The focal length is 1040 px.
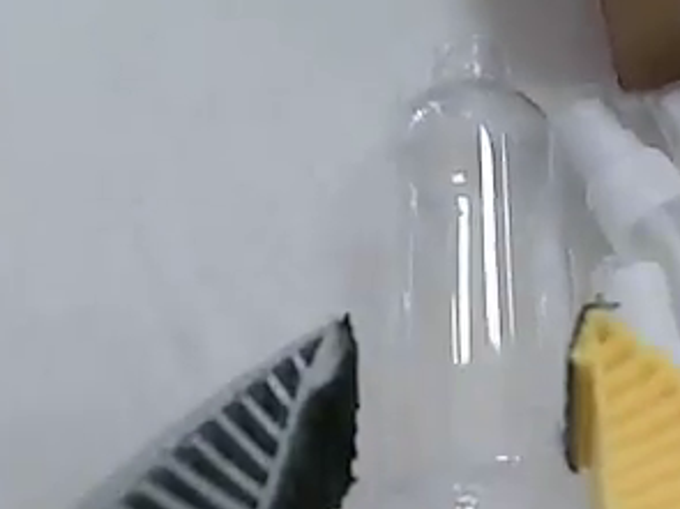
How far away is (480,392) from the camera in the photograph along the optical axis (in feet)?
0.840

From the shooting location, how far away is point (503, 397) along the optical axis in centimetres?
25.3

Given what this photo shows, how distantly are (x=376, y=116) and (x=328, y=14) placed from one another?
5.0 cm

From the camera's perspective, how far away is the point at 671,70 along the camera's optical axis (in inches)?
11.00

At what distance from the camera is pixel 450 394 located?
0.849ft

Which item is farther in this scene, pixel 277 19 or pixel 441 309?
pixel 277 19

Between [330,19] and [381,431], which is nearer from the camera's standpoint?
[381,431]

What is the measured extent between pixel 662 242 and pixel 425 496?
0.082 metres

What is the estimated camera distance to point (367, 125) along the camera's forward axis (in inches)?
12.23

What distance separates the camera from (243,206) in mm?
313

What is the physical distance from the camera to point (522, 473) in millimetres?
243

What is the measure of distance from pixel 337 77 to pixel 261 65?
30mm

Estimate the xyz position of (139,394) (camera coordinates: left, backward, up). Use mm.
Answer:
(54, -294, -38)

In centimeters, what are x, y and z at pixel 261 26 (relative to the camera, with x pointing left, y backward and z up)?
(2.7, -34.8, 7.7)

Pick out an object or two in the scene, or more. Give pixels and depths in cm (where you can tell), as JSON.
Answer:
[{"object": "clear bottle", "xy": [476, 231]}, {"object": "white counter", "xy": [26, 67], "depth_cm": 38.2}]

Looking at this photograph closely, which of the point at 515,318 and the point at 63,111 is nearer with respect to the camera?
the point at 515,318

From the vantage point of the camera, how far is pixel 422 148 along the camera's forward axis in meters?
0.297

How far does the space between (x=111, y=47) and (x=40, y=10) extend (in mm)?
45
